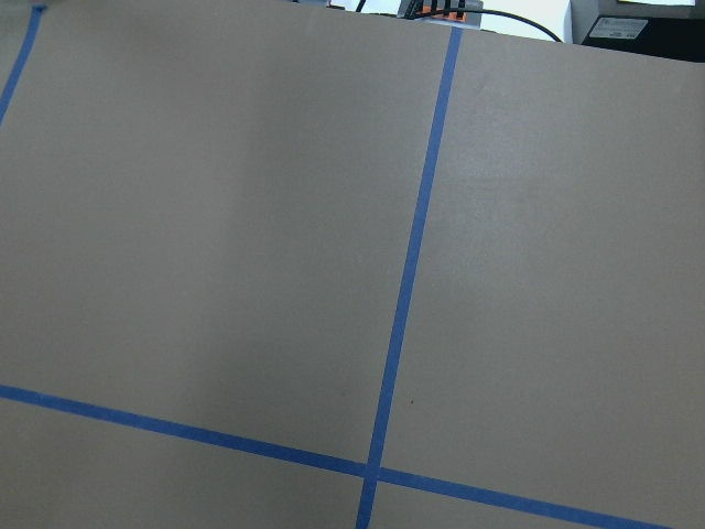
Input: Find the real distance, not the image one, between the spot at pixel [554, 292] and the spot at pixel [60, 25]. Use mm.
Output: 522
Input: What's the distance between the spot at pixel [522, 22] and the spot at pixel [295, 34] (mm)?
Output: 261
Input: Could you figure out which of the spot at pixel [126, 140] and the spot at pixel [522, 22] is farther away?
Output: spot at pixel [522, 22]
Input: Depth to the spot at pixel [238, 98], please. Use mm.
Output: 467
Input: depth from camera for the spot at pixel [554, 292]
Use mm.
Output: 417
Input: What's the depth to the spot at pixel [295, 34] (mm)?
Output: 482
